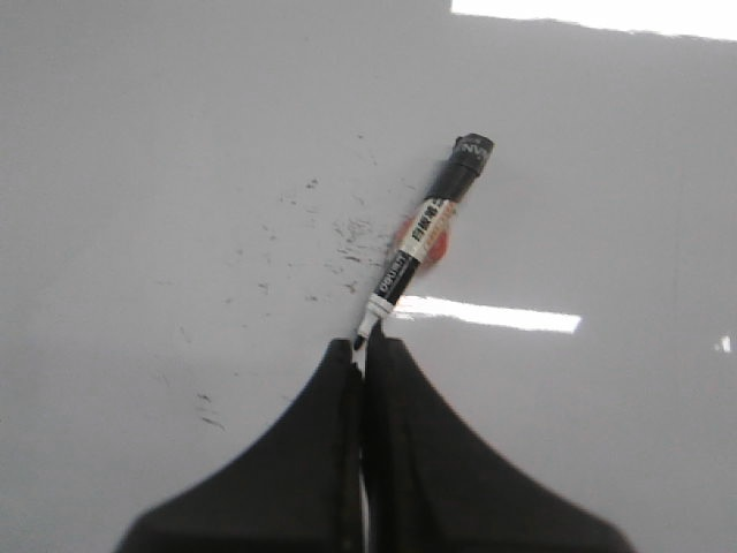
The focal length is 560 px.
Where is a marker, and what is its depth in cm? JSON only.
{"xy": [472, 150], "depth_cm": 31.5}
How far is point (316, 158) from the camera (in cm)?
34.1
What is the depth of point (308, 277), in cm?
33.0
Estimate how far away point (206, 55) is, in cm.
34.8
